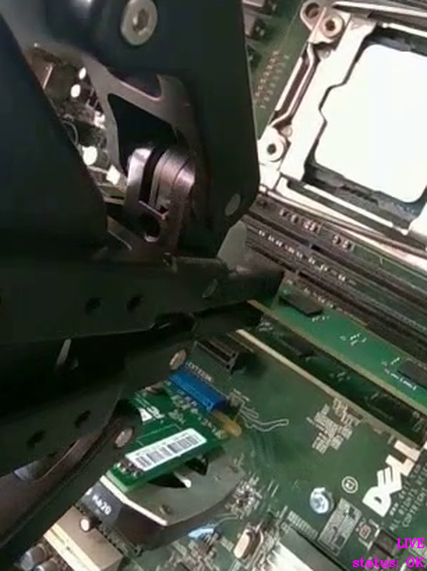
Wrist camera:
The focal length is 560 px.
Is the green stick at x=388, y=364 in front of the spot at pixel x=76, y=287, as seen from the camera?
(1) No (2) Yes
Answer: 1
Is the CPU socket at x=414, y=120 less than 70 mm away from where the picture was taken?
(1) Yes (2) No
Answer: 2
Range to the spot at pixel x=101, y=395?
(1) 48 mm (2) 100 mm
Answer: 2
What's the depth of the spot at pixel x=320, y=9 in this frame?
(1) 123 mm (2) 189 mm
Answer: 2
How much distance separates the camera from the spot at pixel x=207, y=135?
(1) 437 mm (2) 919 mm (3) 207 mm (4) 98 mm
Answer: 4
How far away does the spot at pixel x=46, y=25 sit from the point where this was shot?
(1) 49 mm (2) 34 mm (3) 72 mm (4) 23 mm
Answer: 3
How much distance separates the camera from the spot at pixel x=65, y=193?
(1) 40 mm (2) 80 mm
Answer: 2
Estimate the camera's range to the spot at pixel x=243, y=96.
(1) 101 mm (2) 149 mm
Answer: 1
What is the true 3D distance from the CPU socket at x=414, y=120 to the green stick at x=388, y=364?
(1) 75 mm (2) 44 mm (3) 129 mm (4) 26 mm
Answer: 1
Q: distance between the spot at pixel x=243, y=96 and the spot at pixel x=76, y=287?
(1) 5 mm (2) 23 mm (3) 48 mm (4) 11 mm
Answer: 3
